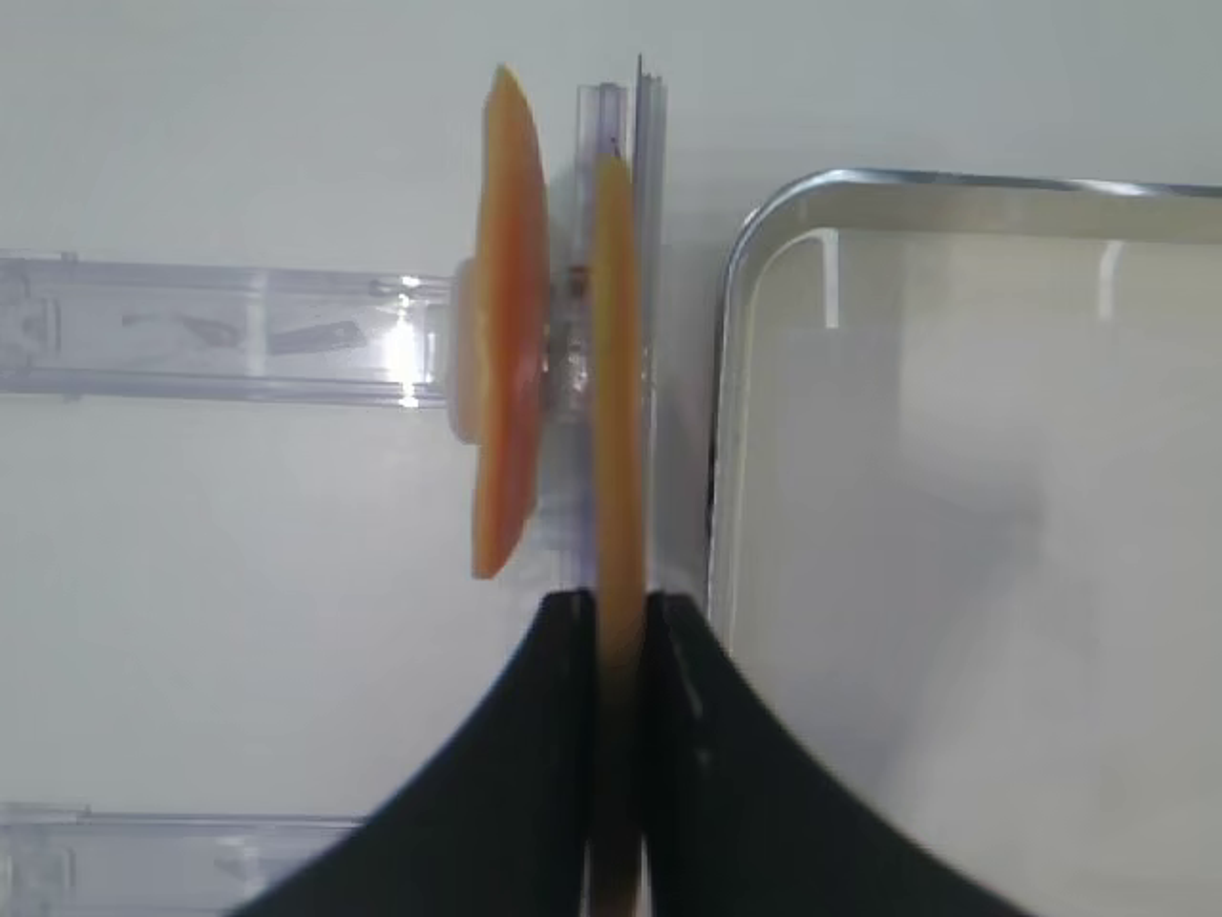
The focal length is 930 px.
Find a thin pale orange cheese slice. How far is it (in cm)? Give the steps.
Position in the image: (510, 243)
Endpoints: (510, 73), (510, 554)
Size in pixels = 554 - 73 = 481 px
Real size ~ 7.9 cm
Depth = focal length * real size / size in pixels = 930 * 7.9 / 481 = 15.3 cm
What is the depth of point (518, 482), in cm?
16.1
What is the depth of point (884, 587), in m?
0.26
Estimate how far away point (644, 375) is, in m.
0.25
